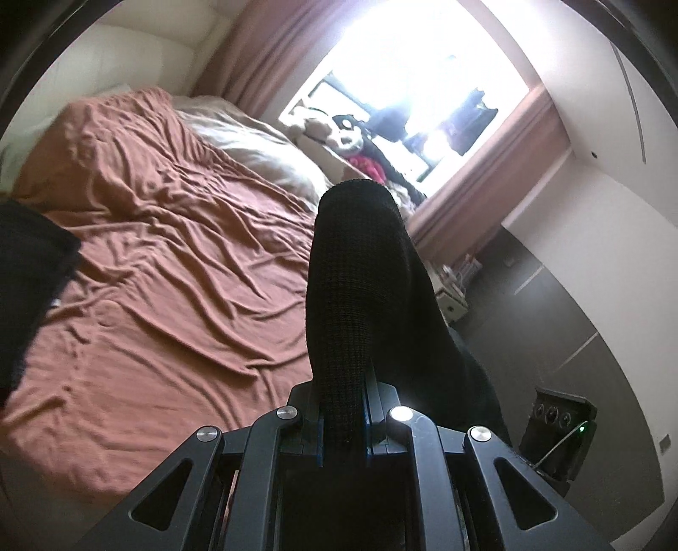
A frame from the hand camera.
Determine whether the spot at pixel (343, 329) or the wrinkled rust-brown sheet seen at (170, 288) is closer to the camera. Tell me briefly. Closer: the spot at pixel (343, 329)
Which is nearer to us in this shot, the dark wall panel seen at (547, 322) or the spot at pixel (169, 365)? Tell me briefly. Pretty sure it's the spot at pixel (169, 365).
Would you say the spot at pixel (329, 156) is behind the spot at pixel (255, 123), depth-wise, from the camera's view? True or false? True
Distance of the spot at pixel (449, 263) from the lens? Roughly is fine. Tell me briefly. Maybe 2.05 m.
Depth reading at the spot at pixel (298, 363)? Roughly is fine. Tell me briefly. I'd say 0.50 m.
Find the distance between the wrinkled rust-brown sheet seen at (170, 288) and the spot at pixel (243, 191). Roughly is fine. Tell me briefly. Around 0.50 m, point to point.
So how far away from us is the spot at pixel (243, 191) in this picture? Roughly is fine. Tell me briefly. Somewhere near 0.77 m.
